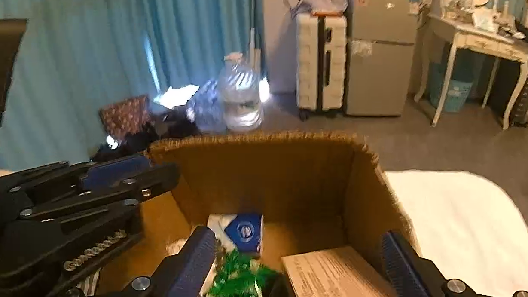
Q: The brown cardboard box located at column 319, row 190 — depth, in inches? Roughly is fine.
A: 12 in
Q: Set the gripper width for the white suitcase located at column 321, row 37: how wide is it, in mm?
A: 273 mm
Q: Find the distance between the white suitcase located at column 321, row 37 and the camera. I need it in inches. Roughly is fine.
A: 52 in
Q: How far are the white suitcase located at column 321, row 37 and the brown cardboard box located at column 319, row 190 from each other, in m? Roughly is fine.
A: 1.24 m
